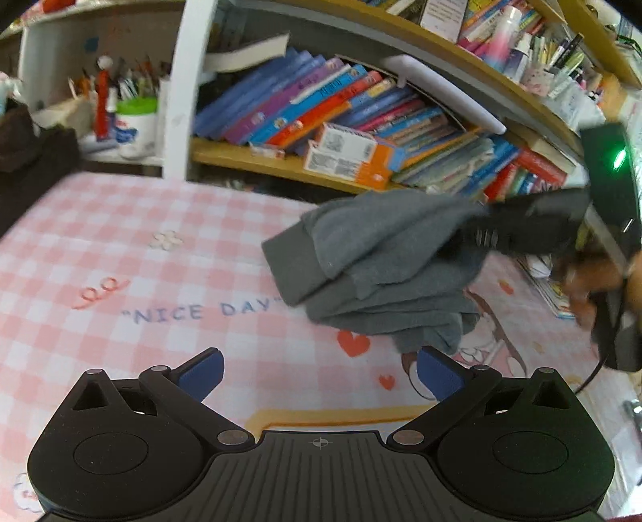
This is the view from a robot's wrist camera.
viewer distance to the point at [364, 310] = 0.279 m.
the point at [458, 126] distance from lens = 0.476 m.
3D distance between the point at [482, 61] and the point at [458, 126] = 0.155 m.
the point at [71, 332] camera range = 0.187 m.
